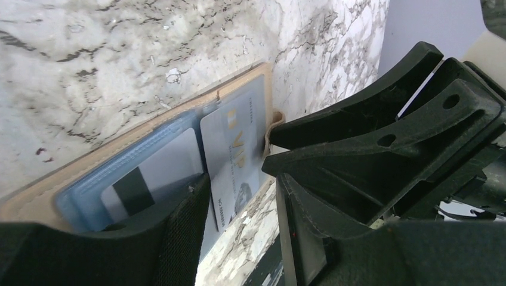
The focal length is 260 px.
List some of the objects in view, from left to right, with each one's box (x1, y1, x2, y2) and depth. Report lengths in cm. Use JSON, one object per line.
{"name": "white VIP card", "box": [101, 128, 203, 222], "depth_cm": 12.4}
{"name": "white VIP card", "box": [200, 92, 265, 232], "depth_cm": 16.8}

